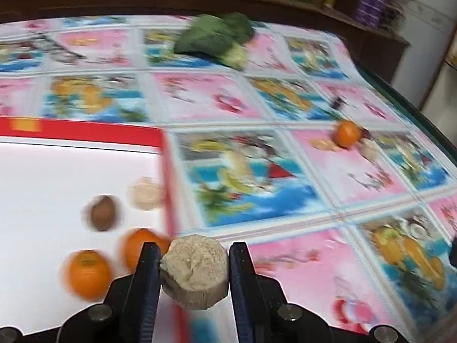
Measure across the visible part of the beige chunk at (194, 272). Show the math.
Real size ≈ 3.0 cm
Opposite edges: (193, 234), (195, 311)
Apparent size = √((195 − 193)² + (311 − 234)²) = 77 px
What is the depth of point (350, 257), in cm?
23.8
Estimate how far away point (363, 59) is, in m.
1.371
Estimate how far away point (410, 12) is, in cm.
130.5
